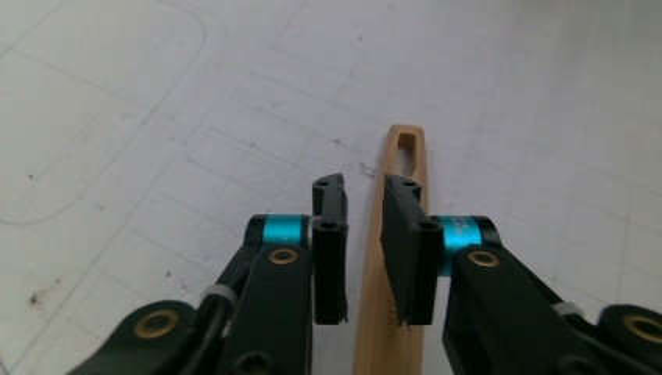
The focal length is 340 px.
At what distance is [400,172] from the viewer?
0.16 metres

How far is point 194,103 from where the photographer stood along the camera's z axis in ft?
0.57

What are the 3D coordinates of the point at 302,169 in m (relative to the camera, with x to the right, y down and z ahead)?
(-0.014, -0.008, 0.157)

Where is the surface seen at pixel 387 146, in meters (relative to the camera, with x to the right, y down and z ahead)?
(0.026, -0.019, 0.157)

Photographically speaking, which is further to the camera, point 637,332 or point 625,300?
point 625,300

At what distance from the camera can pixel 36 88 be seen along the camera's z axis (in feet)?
0.58

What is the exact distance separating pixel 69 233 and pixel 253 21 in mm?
145

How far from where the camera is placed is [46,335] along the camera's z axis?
12.8 centimetres

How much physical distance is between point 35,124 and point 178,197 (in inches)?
3.51

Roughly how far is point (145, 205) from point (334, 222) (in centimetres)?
10.9

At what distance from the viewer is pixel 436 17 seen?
0.648ft

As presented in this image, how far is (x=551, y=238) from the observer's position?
143 millimetres

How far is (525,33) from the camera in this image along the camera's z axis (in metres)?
0.19

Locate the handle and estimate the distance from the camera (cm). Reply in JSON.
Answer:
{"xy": [402, 153], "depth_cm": 16.0}

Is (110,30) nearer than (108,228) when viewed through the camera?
No

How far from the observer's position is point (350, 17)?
0.20m

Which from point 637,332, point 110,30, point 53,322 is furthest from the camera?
point 110,30
